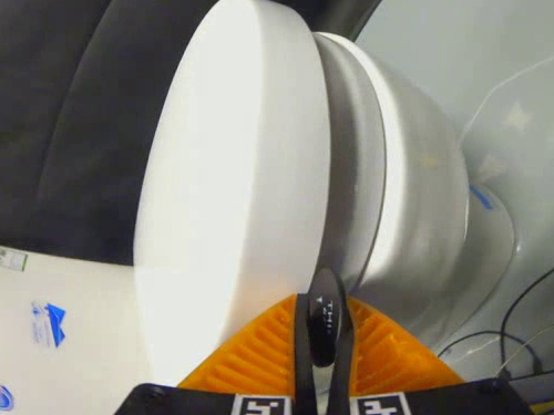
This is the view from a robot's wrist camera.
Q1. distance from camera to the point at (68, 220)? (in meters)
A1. Estimated at 0.823 m.

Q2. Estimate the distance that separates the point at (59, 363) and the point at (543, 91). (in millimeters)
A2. Somewhere around 718 mm.

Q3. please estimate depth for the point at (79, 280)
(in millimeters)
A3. About 435 mm from the camera.

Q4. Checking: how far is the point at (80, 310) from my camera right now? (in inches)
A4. The camera is 15.9 in from the point at (80, 310).

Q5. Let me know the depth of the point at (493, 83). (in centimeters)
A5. Roughly 42.7 cm from the viewpoint.

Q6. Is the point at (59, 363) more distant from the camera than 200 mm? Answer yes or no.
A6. Yes.

